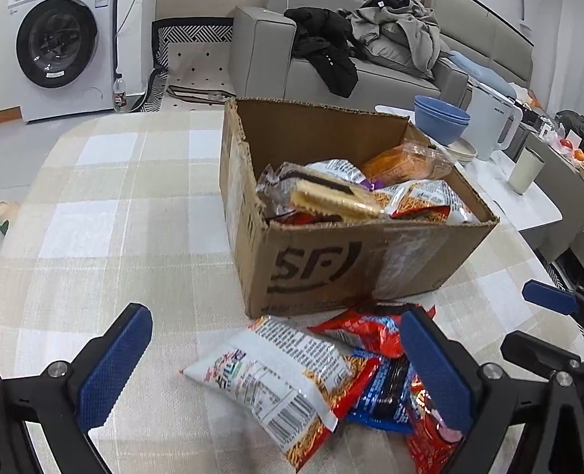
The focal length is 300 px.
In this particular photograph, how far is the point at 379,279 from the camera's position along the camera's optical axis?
0.828 ft

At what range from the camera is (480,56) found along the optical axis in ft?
7.826

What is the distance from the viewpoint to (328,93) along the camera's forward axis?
1.642 metres

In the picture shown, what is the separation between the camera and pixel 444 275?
0.295 m

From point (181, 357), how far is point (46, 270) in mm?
176

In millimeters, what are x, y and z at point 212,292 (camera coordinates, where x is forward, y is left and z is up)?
(269, 74, -52)

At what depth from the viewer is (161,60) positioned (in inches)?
75.19

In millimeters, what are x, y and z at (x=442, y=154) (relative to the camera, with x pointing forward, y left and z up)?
(281, -162, 86)

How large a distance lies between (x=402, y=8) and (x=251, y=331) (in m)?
2.336

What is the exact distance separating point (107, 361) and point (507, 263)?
20.60 inches

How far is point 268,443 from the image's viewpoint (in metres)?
0.187

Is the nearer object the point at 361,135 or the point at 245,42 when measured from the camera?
the point at 361,135

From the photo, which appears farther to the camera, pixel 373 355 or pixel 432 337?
pixel 373 355

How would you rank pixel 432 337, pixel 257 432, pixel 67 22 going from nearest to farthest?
1. pixel 432 337
2. pixel 257 432
3. pixel 67 22

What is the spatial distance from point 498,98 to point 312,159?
3.125ft

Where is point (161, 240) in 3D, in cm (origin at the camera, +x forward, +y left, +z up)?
(29.7, 13.9, -0.5)

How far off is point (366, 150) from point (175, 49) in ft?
7.451

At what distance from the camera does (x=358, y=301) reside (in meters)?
0.278

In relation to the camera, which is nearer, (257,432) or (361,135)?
(257,432)

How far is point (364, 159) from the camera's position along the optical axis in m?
0.381

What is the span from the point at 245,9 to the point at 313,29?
57.8 centimetres

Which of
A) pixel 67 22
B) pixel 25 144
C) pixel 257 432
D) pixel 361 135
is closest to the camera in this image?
pixel 257 432

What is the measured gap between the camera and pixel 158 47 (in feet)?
5.954
